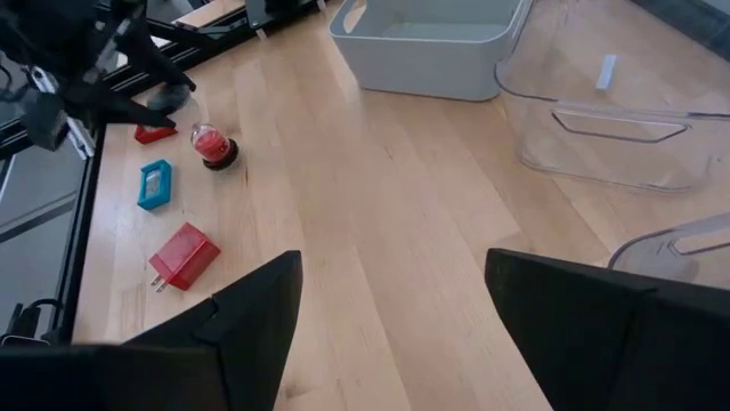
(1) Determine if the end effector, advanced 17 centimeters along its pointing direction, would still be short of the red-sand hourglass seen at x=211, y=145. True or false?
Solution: true
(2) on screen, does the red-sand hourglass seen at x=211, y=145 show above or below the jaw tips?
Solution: above
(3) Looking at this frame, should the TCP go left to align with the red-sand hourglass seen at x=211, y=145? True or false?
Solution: true
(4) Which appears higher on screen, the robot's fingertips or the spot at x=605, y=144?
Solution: the spot at x=605, y=144
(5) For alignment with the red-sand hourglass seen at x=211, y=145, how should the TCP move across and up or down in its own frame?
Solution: left by 18.4 centimeters and down by 3.0 centimeters
